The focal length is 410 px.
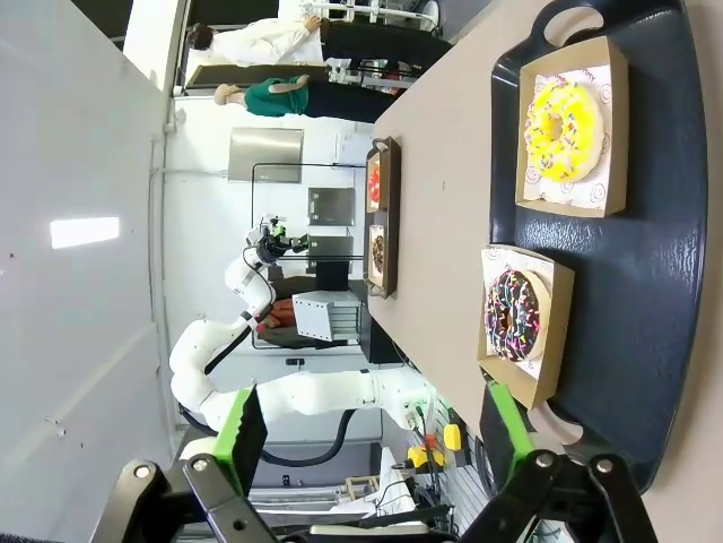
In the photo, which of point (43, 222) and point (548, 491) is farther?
point (43, 222)

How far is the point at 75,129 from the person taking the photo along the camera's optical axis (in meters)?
1.987

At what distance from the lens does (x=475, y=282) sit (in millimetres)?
548

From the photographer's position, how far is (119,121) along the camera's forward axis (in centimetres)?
259.4

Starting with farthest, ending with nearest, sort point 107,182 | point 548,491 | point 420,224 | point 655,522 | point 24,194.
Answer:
1. point 107,182
2. point 24,194
3. point 420,224
4. point 655,522
5. point 548,491

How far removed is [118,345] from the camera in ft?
9.152

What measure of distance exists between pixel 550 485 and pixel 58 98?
106.53 inches

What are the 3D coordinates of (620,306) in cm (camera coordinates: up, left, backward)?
(-2.0, -20.1, -28.3)

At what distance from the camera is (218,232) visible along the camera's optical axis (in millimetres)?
3999

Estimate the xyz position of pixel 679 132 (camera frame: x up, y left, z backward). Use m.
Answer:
(0.102, -0.217, -0.213)

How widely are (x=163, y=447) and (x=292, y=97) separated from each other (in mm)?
3452

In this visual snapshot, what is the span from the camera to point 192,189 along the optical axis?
152.53 inches

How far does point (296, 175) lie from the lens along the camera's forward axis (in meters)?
4.093

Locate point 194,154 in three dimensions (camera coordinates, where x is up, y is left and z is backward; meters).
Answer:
(1.292, 1.766, -3.824)

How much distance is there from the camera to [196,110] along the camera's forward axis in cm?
375.5

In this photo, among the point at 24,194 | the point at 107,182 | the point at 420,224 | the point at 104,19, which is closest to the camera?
the point at 420,224

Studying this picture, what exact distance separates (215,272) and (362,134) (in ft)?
6.925

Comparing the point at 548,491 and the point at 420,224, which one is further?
the point at 420,224

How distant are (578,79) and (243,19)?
4.309 metres

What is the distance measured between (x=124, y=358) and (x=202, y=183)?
191.9 cm

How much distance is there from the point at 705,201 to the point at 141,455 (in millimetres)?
3940

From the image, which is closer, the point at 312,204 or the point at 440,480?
the point at 440,480

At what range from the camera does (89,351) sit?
2341mm
